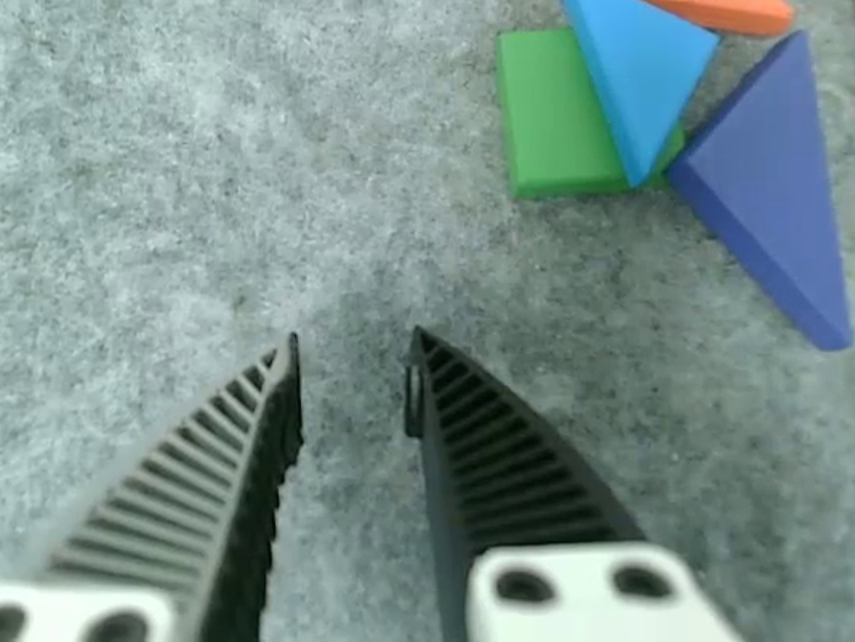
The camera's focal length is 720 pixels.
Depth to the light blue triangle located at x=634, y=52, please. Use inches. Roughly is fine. 5in
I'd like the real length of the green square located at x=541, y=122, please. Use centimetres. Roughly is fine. 3cm
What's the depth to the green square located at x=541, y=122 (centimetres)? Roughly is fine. 14cm
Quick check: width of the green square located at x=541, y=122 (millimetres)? 19mm
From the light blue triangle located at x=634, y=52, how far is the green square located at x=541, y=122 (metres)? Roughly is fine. 0.02m
